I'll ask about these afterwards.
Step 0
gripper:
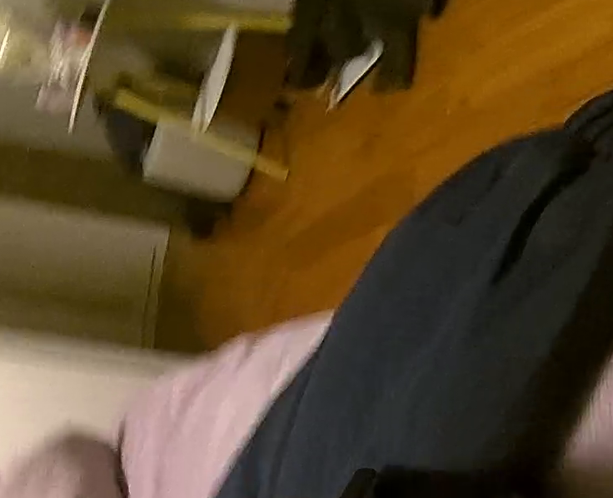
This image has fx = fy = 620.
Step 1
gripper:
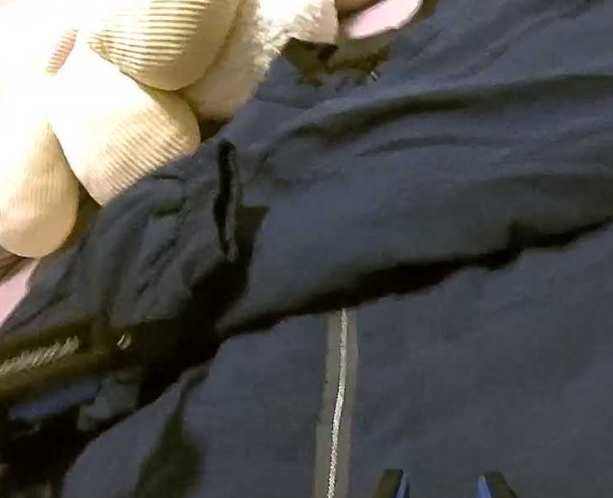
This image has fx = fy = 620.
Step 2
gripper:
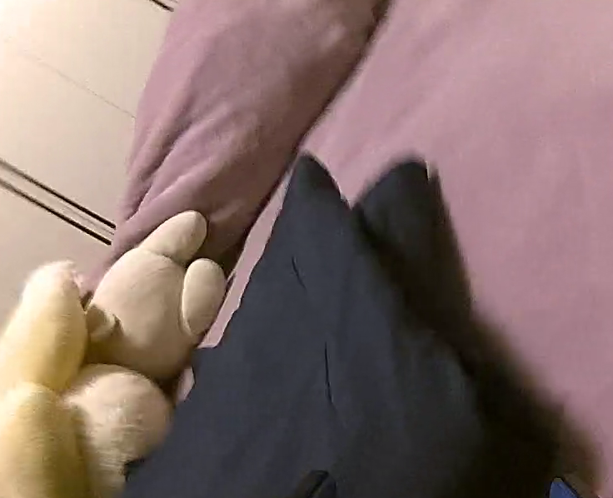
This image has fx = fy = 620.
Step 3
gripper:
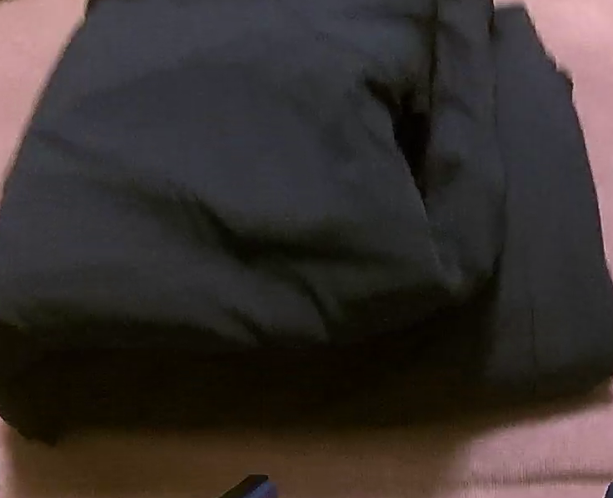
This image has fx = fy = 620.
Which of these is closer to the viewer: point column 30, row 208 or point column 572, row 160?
Point column 30, row 208, by the look of it.
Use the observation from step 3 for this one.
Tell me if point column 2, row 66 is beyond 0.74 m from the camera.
No
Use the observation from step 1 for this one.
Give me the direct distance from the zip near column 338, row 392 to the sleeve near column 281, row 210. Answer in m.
Approximately 0.11 m.
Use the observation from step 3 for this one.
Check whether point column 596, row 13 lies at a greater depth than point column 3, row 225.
Yes
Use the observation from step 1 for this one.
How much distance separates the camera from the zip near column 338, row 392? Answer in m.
0.23 m or so.
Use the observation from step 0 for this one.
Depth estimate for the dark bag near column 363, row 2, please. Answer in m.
Maybe 1.35 m.
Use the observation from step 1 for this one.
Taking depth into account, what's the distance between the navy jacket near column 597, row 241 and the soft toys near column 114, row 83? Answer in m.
My estimate is 0.49 m.
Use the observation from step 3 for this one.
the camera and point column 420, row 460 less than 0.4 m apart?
Yes
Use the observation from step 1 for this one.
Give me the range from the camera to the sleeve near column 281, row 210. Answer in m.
I'd estimate 0.31 m.
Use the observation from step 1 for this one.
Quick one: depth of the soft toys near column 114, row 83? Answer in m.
It's about 0.56 m away.
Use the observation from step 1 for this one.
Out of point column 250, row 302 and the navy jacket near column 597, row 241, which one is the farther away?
Looks like point column 250, row 302.
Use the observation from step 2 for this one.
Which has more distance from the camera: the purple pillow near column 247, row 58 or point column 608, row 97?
The purple pillow near column 247, row 58 is the more distant one.
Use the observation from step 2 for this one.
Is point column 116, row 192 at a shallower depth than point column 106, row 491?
No
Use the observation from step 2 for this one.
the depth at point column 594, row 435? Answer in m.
Approximately 0.17 m.
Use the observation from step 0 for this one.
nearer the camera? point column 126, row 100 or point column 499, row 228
Point column 499, row 228 is closer.
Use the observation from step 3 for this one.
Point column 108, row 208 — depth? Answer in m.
The depth is 0.22 m.
